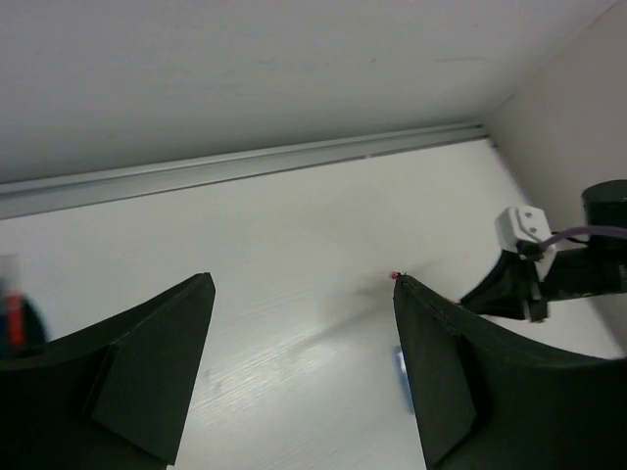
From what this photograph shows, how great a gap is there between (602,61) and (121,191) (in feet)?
2.896

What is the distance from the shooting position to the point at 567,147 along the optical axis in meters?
0.825

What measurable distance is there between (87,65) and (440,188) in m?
0.573

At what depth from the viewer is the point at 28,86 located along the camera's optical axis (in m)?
0.340

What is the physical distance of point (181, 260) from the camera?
435 mm

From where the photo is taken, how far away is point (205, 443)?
0.367m

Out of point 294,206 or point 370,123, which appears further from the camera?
point 370,123

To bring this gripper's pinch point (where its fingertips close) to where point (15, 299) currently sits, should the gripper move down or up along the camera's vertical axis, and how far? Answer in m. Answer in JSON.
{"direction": "down", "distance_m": 0.026}

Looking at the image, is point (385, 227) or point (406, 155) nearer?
point (385, 227)

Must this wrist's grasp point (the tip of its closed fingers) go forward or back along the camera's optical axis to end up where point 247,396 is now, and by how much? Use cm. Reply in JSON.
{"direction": "forward", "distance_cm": 25.4}

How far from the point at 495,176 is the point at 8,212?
82.6 cm

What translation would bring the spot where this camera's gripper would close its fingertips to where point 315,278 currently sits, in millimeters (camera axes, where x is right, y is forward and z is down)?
(5, 355, 38)

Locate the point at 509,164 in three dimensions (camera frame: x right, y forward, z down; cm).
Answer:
(47.1, 93.3, -17.4)

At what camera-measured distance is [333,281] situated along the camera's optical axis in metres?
0.515

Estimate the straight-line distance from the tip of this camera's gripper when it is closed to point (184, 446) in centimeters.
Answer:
30.0

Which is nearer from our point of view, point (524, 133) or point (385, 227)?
point (385, 227)

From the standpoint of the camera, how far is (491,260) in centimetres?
68.8

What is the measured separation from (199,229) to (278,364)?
0.184m

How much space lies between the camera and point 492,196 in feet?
2.559

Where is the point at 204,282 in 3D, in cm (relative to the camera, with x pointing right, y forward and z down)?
(-4.2, 14.4, 1.8)

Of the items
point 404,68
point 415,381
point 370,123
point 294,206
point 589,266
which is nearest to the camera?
point 415,381

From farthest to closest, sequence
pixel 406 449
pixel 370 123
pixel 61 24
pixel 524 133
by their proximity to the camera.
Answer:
pixel 524 133 → pixel 370 123 → pixel 406 449 → pixel 61 24

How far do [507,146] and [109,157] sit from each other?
858 mm

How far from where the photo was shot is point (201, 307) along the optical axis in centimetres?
13.8

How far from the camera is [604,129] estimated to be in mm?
765

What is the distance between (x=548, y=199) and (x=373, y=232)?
54.5 centimetres

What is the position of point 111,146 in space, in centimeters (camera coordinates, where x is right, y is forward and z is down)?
(-24.5, 45.4, -10.6)
